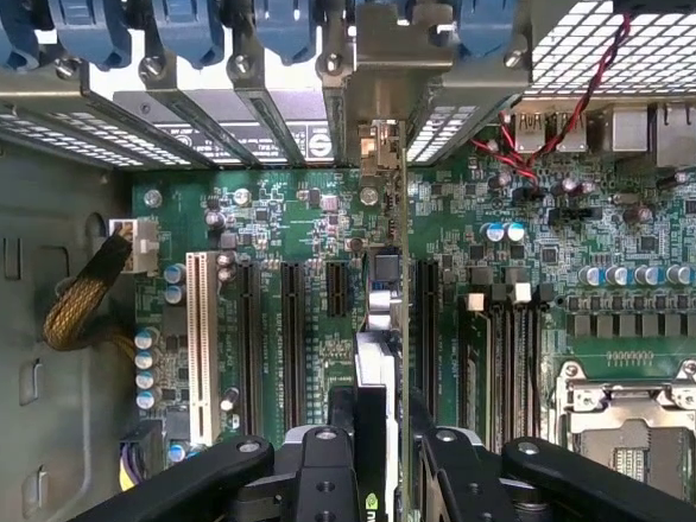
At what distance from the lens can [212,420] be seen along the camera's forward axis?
0.20m

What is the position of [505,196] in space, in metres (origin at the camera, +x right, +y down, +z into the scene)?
(0.072, -0.030, 0.214)

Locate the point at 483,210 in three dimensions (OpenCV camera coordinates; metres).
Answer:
(0.062, -0.023, 0.215)

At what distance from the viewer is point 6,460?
147mm

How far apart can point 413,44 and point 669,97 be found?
13.6cm

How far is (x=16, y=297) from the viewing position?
0.496 feet

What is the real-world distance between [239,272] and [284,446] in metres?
0.11

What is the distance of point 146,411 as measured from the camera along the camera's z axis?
0.705 ft

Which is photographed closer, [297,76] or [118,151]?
[297,76]

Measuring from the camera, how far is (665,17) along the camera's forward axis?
0.12 meters

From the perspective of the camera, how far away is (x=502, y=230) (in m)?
0.21

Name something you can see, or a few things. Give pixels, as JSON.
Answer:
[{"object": "gpu", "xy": [381, 313]}]

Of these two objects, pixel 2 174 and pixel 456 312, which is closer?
pixel 2 174

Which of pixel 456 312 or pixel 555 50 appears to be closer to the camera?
pixel 555 50

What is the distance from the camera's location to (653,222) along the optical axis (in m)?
0.22

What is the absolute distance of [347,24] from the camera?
0.10 m

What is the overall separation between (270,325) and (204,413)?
0.154ft

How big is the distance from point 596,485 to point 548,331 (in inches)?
5.38
